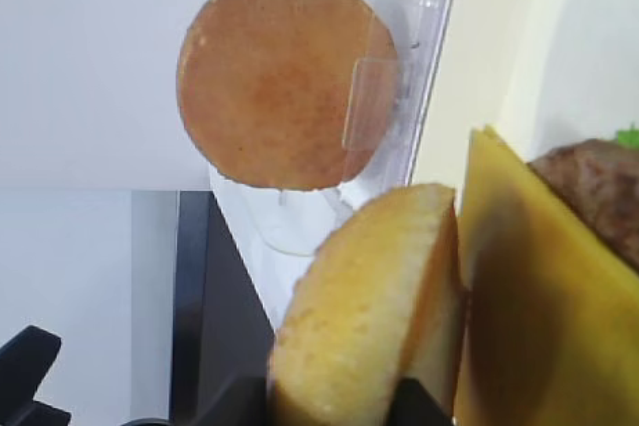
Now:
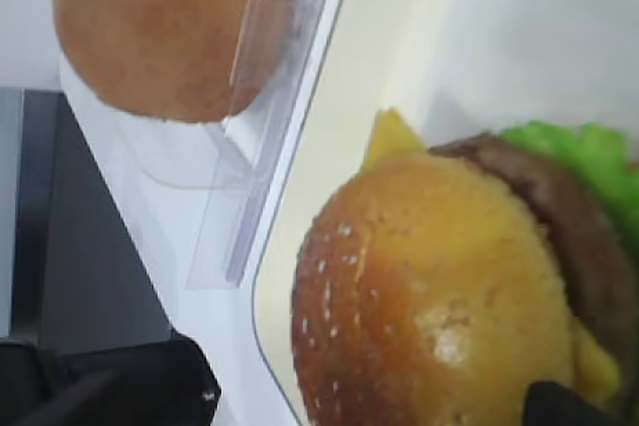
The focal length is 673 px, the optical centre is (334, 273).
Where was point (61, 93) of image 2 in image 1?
[210, 192]
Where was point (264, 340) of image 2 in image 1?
hidden
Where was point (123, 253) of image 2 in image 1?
[262, 335]
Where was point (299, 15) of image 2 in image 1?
[407, 73]
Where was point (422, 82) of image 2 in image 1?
[531, 114]
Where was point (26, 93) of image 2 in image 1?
[181, 195]
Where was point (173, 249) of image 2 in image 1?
hidden
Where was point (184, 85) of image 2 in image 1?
[298, 152]
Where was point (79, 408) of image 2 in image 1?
on the gripper
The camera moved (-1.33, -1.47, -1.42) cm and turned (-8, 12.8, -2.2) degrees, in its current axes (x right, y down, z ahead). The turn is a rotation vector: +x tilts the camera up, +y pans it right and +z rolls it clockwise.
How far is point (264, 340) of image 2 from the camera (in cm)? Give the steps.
Match in image 1: hidden, so can't triangulate
Depth by eye ~ 29.6 cm
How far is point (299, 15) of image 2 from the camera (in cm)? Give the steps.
Match in image 1: (407, 73)
Lens distortion: small
With the camera's turn undone = (407, 73) rotated by (8, -12.8, 2.2) degrees = (266, -34)
Parallax in y = -34 - 15 = -49 px
Pixels from centre = -34 - 273 = -307 px
Depth = (focal length * move down - pixels from centre * move ahead) / parallax = (673 * (-1.47) - (-307) * (-1.42)) / (-49) = (-989.31 - 435.94) / (-49) = -1425.25 / (-49) = 29.1 cm
